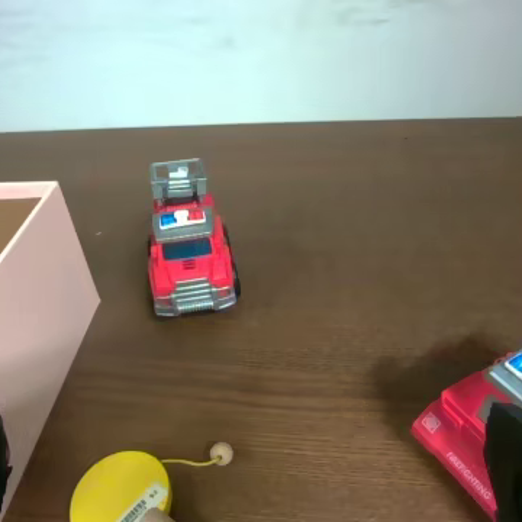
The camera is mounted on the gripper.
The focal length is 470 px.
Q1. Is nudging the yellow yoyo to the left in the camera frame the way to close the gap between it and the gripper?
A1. no

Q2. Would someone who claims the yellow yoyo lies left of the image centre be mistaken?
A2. no

